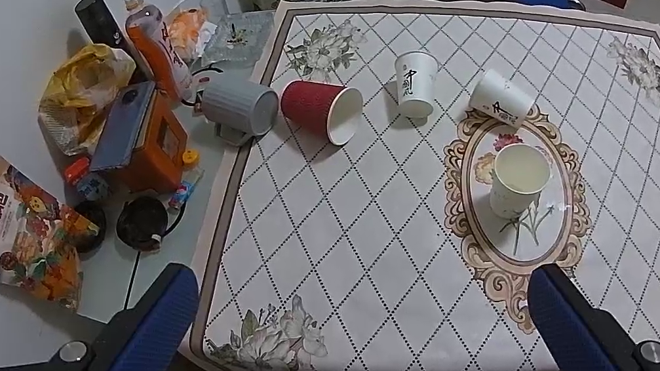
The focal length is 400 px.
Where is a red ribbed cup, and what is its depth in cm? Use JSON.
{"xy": [320, 110], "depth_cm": 55.6}
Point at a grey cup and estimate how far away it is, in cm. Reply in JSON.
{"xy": [239, 105], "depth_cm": 57.8}
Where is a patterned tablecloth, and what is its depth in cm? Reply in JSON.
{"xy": [357, 240], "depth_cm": 51.7}
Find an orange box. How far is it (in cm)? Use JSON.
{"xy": [147, 149], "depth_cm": 50.1}
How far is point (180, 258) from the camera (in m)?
0.522
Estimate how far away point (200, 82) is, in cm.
72.0
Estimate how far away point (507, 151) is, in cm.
47.4
